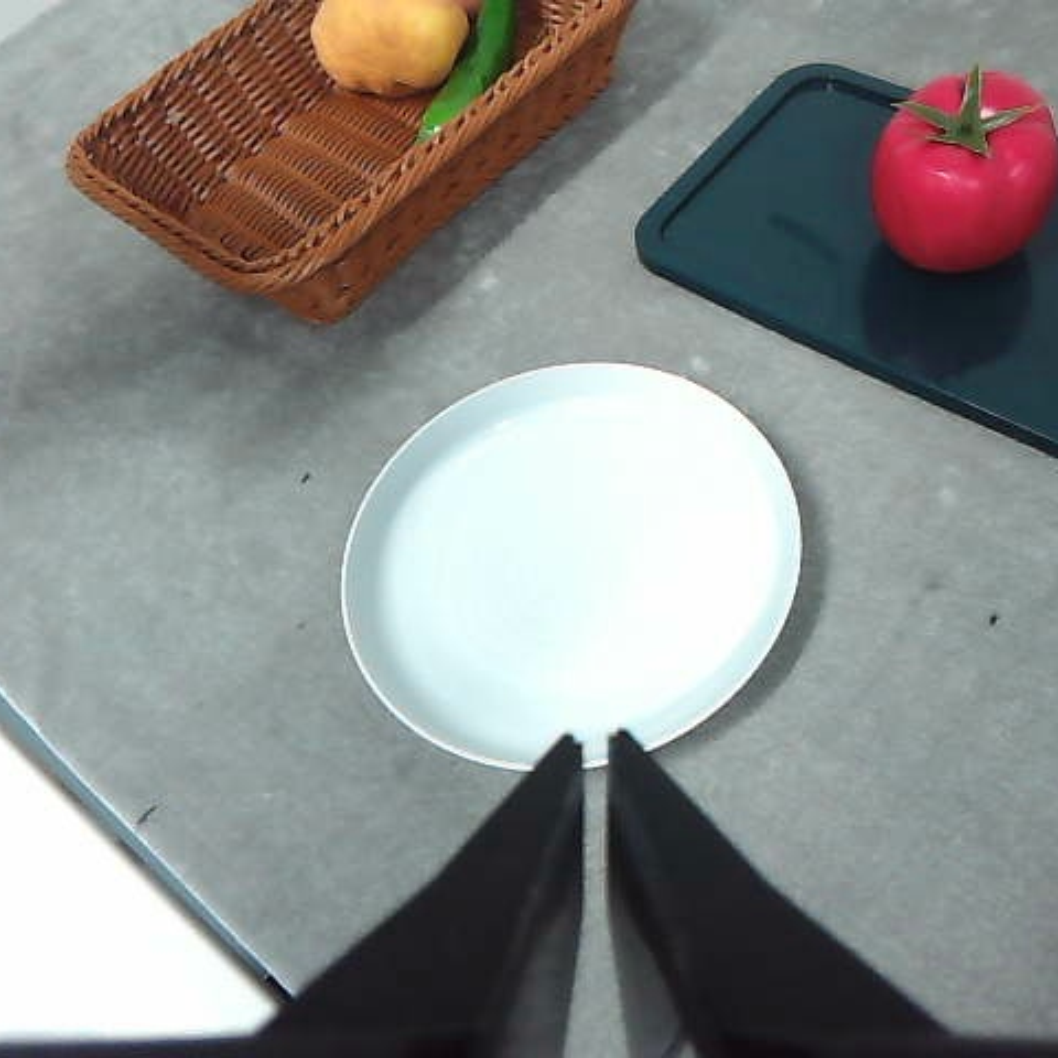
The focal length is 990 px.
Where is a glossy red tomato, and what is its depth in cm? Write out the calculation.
Pixel: (964, 173)
Opposite edges: (966, 73), (966, 272)
Apparent span = 272 − 73 = 199 px
Real span ≈ 7.8 cm
Distance from the camera = focal length × real span ÷ apparent span = 990 × 7.8 ÷ 199 = 38.8 cm
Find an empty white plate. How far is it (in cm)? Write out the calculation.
Pixel: (569, 554)
Opposite edges: (341, 602), (800, 524)
Apparent span = √((800 − 341)² + (602 − 524)²) = 466 px
Real span ≈ 18.6 cm
Distance from the camera = focal length × real span ÷ apparent span = 990 × 18.6 ÷ 466 = 39.5 cm
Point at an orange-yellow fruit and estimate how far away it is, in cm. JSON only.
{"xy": [389, 38], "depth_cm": 52.1}
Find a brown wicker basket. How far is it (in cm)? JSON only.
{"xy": [311, 179], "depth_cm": 56.6}
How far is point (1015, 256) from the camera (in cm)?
44.6
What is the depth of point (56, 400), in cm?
52.0
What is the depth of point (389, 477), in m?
0.43
